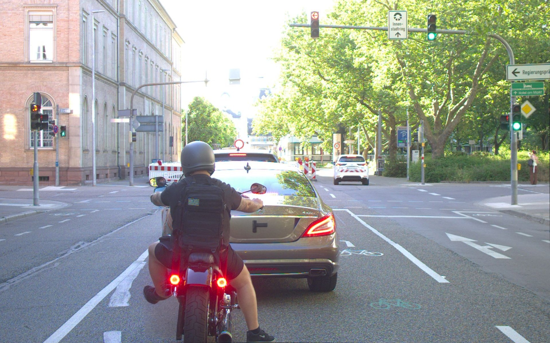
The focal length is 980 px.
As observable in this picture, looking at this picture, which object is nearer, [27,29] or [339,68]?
[27,29]

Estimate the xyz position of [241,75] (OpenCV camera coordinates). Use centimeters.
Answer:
(-167, -490, 5193)

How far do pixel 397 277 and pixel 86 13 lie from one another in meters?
38.6

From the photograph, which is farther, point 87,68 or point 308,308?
point 87,68

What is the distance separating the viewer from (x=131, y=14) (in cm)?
6063

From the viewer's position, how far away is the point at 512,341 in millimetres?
8109

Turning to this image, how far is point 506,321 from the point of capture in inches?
356

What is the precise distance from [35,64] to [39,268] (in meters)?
36.1

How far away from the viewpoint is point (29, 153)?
4838 cm

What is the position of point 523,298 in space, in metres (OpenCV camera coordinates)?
(2.72, 1.41, 10.67)

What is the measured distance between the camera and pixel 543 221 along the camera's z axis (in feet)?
79.5

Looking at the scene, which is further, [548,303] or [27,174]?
[27,174]

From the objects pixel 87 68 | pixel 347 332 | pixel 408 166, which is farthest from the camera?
pixel 408 166

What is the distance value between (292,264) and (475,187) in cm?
3450

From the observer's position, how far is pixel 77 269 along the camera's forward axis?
13353 mm

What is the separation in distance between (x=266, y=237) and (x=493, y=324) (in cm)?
233

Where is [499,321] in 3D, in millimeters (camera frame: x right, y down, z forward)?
(2087, 1413, 9070)

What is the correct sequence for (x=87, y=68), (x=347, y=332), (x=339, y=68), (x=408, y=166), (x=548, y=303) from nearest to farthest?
(x=347, y=332), (x=548, y=303), (x=87, y=68), (x=408, y=166), (x=339, y=68)

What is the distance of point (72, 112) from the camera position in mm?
48276

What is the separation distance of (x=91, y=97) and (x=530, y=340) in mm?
42658

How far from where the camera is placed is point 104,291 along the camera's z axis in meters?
11.1

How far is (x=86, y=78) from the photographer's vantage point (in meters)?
48.3

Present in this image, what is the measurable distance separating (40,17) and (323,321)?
42.2m
